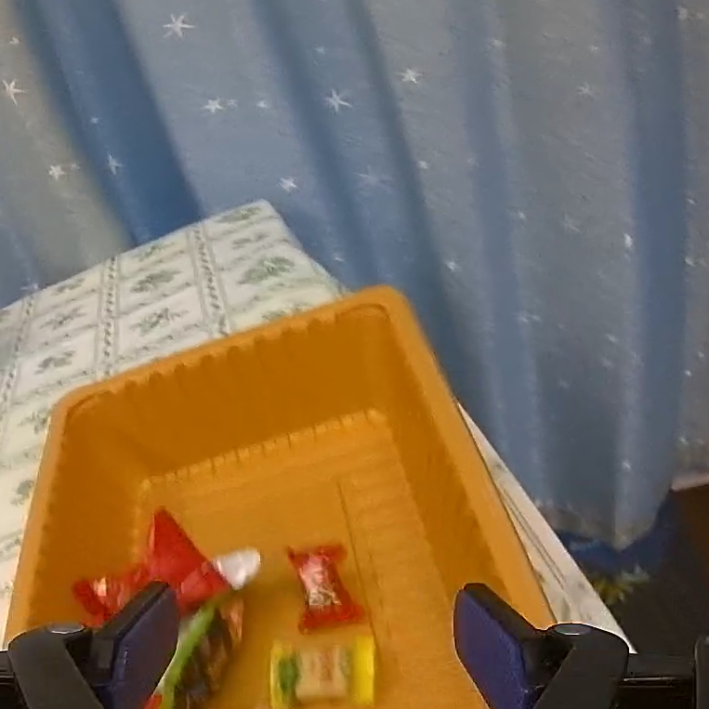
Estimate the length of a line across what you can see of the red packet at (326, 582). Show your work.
Real size ≈ 3.7 cm
Edge pixels: (321, 546), (332, 626)
Size in pixels = √((332 − 321)² + (626 − 546)²) = 81 px
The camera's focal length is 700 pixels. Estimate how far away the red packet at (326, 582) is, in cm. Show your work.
Distance = focal length × real size / size in pixels = 700 × 3.7 / 81 = 32.0 cm
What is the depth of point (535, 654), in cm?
9.4
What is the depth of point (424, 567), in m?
0.317
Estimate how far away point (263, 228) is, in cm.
67.2
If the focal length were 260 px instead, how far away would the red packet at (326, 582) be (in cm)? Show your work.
Distance = focal length × real size / size in pixels = 260 × 3.7 / 81 = 11.9 cm
